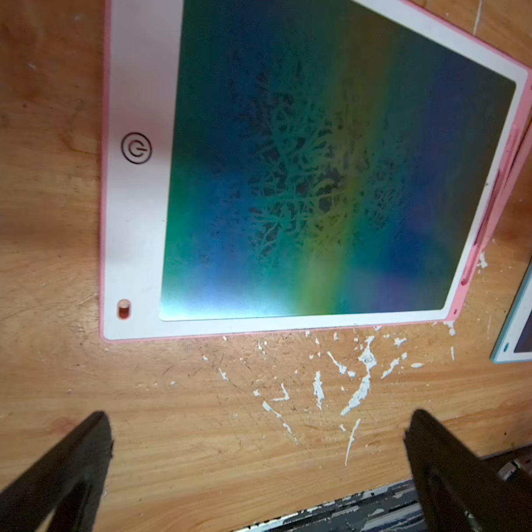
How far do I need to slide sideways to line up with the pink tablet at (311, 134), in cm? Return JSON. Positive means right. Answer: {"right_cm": 3.1}
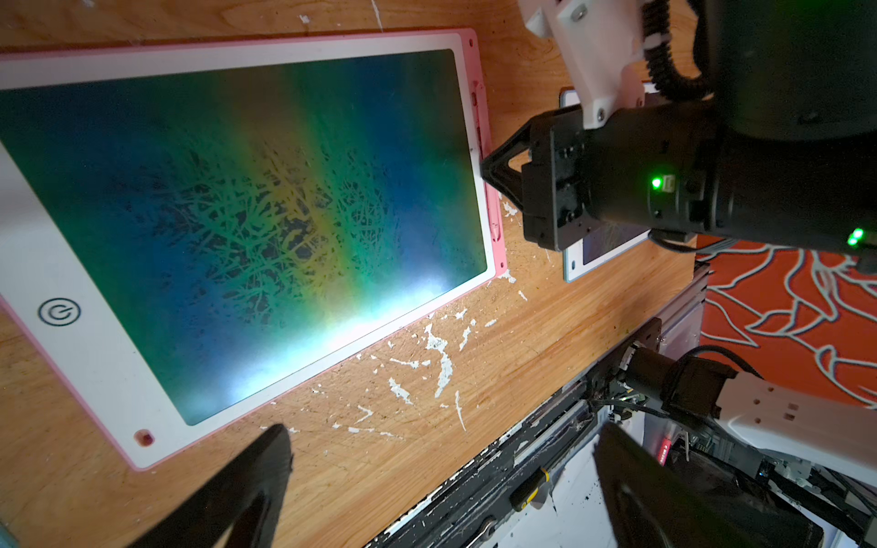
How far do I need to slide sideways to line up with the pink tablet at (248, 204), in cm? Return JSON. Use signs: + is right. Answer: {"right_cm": -11.0}
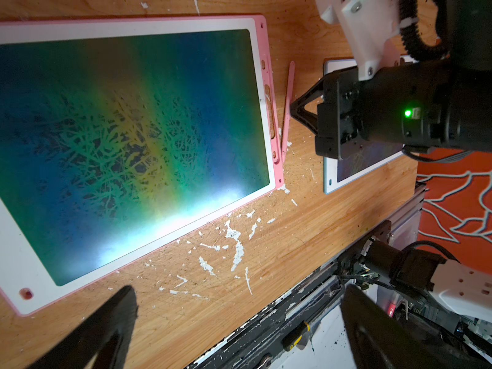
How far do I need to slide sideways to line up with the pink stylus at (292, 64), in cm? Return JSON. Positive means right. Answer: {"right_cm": 6.8}
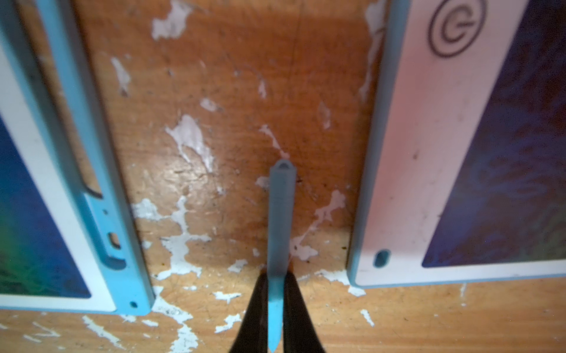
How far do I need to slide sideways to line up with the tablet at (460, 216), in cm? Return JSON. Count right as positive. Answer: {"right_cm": 6.8}
